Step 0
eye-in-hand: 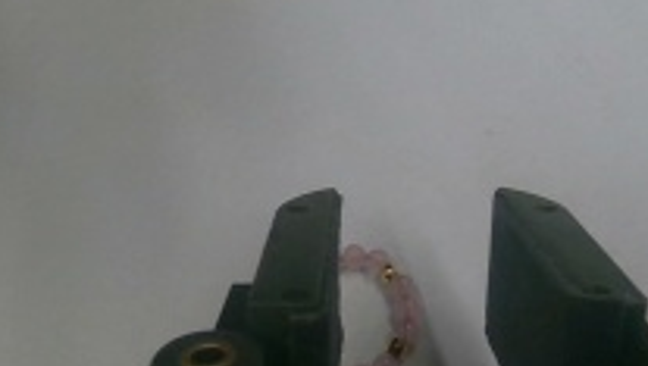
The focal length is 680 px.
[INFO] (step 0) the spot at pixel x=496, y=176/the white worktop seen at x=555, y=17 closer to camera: The spot at pixel x=496, y=176
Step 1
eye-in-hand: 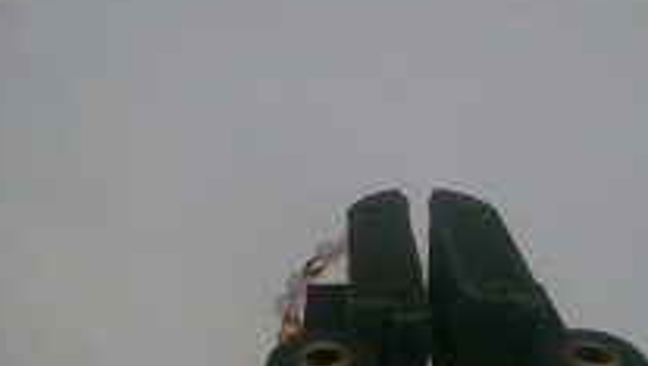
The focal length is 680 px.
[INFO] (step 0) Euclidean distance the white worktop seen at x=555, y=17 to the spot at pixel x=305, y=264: 11.4 cm
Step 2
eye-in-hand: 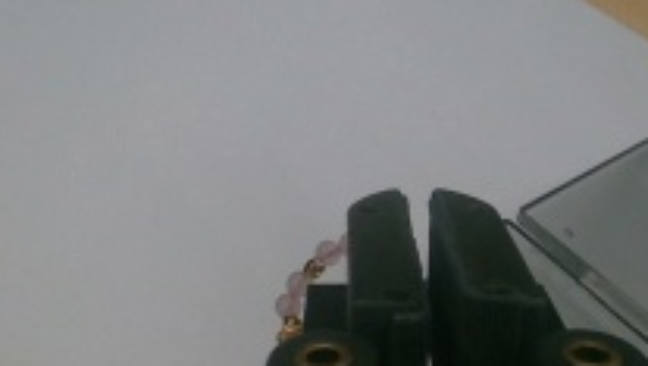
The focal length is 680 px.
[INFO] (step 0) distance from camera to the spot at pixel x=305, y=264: 8.0 cm
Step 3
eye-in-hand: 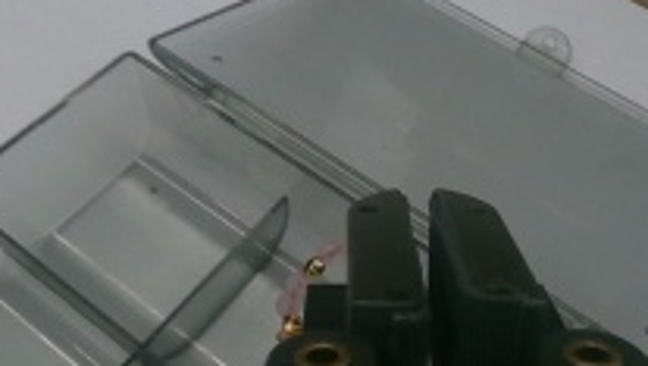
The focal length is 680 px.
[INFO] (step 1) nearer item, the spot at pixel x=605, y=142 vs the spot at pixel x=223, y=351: The spot at pixel x=223, y=351
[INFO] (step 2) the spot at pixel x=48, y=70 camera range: 32.4 cm
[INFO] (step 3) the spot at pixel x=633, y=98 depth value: 26.4 cm
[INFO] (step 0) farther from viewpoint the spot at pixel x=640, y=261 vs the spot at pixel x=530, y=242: The spot at pixel x=640, y=261
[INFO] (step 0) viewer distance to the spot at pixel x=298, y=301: 7.2 cm
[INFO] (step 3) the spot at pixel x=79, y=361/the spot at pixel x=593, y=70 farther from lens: The spot at pixel x=593, y=70
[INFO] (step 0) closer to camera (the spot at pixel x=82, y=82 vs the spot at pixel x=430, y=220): The spot at pixel x=430, y=220
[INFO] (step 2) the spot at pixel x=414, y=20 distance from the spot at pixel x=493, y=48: 4.4 cm
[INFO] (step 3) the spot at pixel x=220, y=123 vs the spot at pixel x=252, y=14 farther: The spot at pixel x=252, y=14
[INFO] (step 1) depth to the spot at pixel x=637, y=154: 29.8 cm
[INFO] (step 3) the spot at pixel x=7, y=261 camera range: 20.6 cm
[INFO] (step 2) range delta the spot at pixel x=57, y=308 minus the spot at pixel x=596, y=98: -8.4 cm
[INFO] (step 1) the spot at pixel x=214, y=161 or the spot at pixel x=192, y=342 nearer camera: The spot at pixel x=192, y=342
